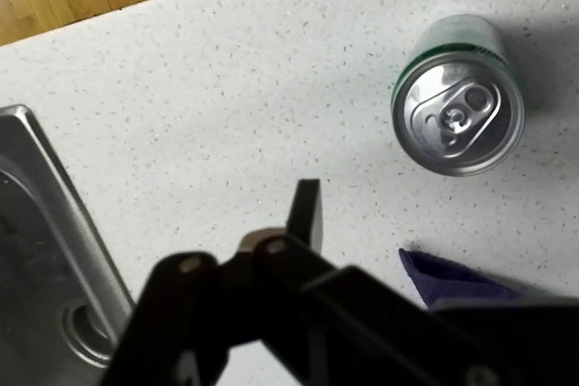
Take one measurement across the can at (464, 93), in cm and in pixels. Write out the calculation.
True size ≈ 4.9 cm
Edges: (392, 123), (513, 74)
Size in pixels = sqrt((513 - 392)^2 + (123 - 74)^2) = 131 px
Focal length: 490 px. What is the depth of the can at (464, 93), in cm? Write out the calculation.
Depth = focal length * true size / size in pixels = 490 * 4.9 / 131 = 18.3 cm
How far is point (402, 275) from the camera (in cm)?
35.9
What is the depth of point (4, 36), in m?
1.381
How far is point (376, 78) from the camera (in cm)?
30.8
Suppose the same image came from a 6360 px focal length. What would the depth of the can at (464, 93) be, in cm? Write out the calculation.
Depth = focal length * true size / size in pixels = 6360 * 4.9 / 131 = 237.9 cm
